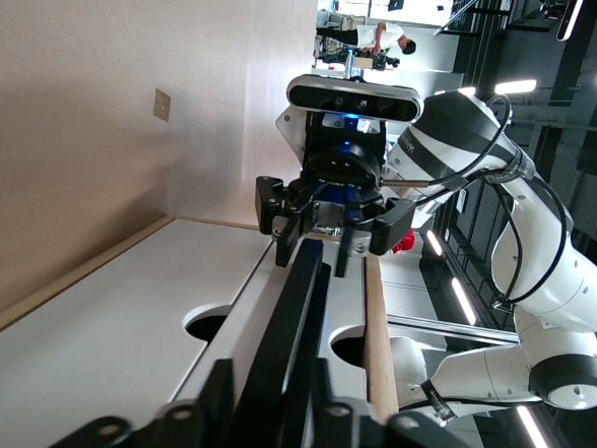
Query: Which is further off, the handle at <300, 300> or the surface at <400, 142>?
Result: the surface at <400, 142>
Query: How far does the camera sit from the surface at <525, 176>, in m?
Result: 0.472 m
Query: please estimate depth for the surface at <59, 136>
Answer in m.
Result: 0.233 m
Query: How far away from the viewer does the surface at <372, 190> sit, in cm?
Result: 33.6 cm
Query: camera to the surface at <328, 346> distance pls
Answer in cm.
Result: 21.2 cm
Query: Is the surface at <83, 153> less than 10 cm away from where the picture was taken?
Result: no
